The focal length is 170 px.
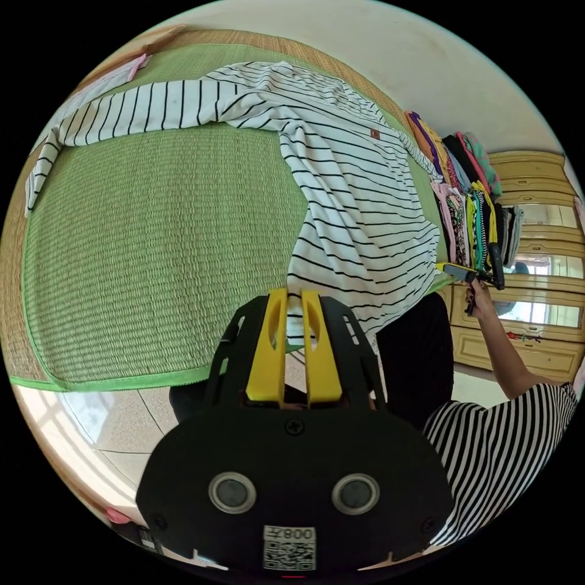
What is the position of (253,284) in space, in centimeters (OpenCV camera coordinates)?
(-5.2, -1.9, 21.0)

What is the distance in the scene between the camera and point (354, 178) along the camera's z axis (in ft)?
0.99

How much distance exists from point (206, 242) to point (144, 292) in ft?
0.31

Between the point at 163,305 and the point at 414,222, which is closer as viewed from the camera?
the point at 163,305

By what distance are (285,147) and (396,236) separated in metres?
0.33

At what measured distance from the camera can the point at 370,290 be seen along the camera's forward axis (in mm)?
309

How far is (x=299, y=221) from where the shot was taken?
0.25m

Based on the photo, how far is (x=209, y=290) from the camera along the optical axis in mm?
184

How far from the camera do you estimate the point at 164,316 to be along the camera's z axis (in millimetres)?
157

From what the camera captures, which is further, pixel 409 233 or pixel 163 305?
pixel 409 233

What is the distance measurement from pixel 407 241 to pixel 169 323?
54.5cm

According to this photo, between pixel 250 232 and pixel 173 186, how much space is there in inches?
4.85

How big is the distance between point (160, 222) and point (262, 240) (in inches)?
5.20

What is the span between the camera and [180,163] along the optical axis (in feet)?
0.50

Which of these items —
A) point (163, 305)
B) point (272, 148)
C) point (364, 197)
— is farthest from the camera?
point (364, 197)

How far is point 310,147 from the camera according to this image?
0.24 meters

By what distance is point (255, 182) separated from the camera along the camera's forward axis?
0.684 feet

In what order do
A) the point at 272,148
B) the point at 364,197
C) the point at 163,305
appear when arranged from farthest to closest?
the point at 364,197 → the point at 272,148 → the point at 163,305

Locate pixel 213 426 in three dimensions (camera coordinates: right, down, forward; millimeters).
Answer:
(-29, 44, 46)

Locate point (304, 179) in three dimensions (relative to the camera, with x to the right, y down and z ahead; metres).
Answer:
(0.014, -0.192, 0.235)

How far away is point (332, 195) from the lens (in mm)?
258

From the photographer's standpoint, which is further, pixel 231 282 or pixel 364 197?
pixel 364 197

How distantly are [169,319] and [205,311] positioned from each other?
0.141ft
